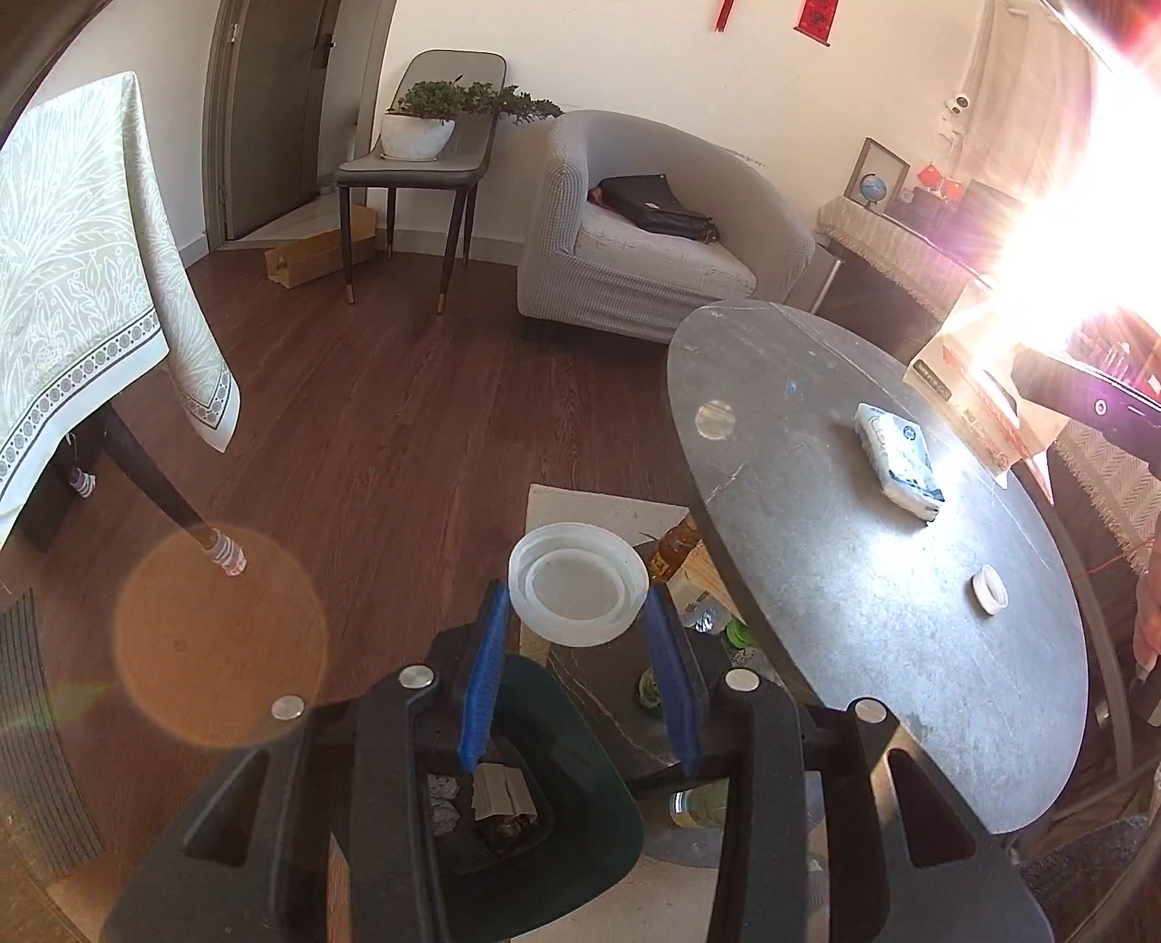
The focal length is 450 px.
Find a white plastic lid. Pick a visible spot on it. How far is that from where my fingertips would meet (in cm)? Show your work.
Where the fingertips would meet: at (575, 596), depth ≈ 13.1 cm
White plastic lid: at (579, 585), depth ≈ 12.6 cm
Forward = object depth - fingertip depth = 12.6 - 13.1 = -0.5 cm
Right of the fingertips ≈ 0.1 cm
Down from the fingertips ≈ -0.5 cm
Straight-line distance = √(forward² + right² + down²) = √((-0.5)² + 0.1² + (-0.5)²) = 0.7 cm
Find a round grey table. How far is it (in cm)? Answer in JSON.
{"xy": [871, 617], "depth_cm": 15.0}
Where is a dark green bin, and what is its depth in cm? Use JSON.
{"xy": [581, 835], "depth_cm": 38.3}
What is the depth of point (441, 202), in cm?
134.7
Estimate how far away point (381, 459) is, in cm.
80.4
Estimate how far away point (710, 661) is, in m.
0.086
